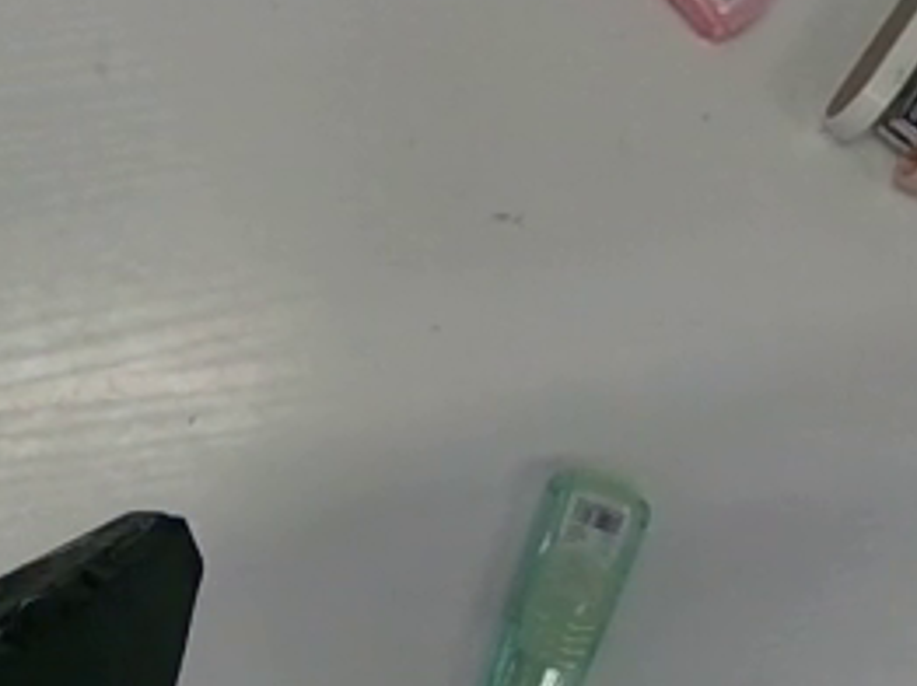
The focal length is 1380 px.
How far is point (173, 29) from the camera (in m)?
0.337
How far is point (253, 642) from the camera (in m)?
0.338
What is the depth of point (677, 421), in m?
0.366
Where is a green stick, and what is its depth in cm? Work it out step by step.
Position in the image: (551, 631)
Edge pixels: (502, 619), (594, 654)
Size in the image = √((594 − 502)² + (654 − 619)²) = 98 px
Actual size ≈ 2.5 cm
Distance = focal length × actual size ÷ size in the image = 1380 × 2.5 ÷ 98 = 35.2 cm
